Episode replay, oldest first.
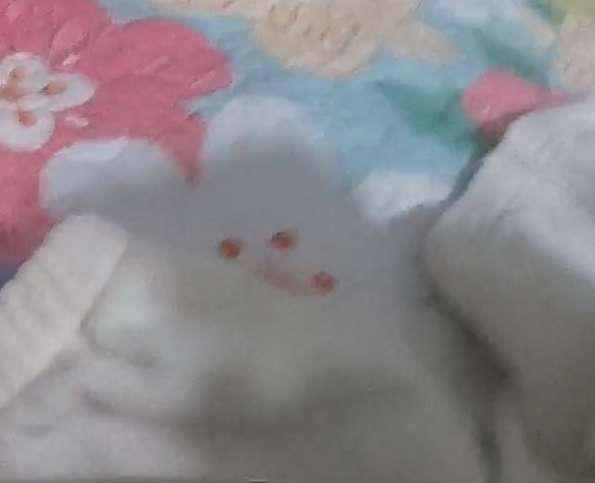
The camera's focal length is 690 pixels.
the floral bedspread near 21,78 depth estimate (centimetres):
22.1
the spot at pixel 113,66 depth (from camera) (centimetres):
24.1
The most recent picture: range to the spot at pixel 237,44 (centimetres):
27.6
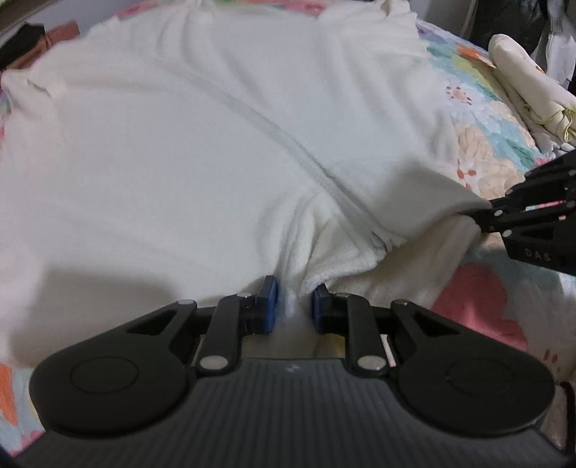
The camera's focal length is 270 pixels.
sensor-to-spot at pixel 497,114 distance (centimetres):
29.2
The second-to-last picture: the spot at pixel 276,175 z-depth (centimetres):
23.1
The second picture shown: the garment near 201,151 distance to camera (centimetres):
17.5
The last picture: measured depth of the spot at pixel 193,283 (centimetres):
13.4
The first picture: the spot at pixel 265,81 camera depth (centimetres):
26.6
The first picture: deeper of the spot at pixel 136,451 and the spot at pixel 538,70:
spot at pixel 538,70
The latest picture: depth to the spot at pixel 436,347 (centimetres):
6.5
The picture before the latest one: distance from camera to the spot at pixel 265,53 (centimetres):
28.0
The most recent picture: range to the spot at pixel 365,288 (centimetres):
14.1
